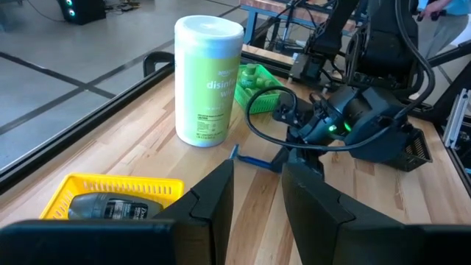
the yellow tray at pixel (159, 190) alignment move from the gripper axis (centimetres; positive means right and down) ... -11.9, 13.1
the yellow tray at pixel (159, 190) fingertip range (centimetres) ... 25.8
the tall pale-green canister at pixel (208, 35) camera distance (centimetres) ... 33.1
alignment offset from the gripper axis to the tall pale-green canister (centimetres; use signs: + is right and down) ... -5.0, -7.2
